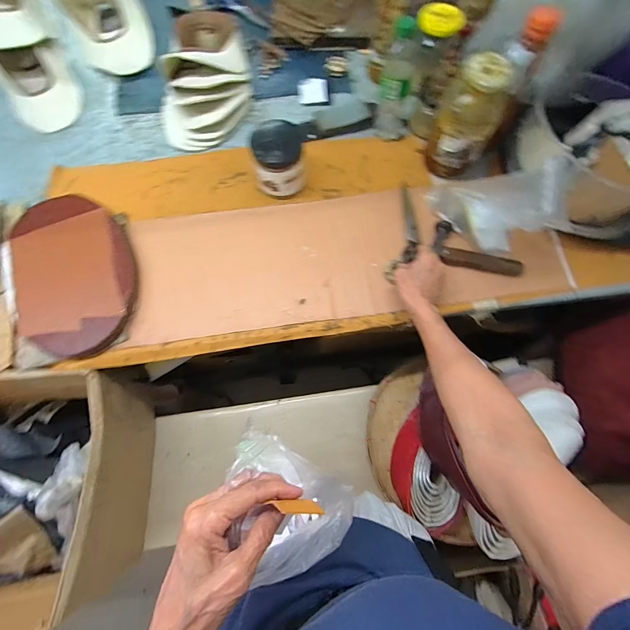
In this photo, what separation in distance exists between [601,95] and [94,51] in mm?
1001

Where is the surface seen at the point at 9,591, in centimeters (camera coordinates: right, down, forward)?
(-58.4, 52.8, 62.4)

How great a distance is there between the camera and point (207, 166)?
2.062 ft

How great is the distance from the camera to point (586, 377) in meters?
0.603

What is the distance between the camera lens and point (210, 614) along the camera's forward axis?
0.207 metres

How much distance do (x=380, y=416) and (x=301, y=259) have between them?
0.380 m

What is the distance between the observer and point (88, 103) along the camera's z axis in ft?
2.304

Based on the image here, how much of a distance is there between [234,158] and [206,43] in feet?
0.857

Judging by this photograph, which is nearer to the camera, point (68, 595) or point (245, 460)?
point (245, 460)

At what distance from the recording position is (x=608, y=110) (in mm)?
481

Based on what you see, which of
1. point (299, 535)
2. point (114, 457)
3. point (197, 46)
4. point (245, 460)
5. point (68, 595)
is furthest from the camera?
point (197, 46)

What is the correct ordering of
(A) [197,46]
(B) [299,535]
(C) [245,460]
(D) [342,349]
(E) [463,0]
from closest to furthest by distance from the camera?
(C) [245,460], (B) [299,535], (E) [463,0], (A) [197,46], (D) [342,349]

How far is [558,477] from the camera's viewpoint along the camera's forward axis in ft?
0.783

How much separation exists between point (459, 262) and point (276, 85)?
55.1cm

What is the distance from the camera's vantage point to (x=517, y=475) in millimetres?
247

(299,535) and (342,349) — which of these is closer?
(299,535)

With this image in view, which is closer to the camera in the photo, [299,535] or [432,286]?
[299,535]

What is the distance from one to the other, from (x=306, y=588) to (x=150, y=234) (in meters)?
0.551

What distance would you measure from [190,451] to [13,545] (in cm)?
31.8

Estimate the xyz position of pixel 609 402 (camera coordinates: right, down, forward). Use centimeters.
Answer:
(51.1, 15.2, 56.7)

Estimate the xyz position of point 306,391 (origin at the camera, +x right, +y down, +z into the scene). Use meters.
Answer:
(-0.033, 0.289, 1.235)

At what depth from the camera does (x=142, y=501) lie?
62.5cm

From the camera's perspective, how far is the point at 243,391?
1172 millimetres
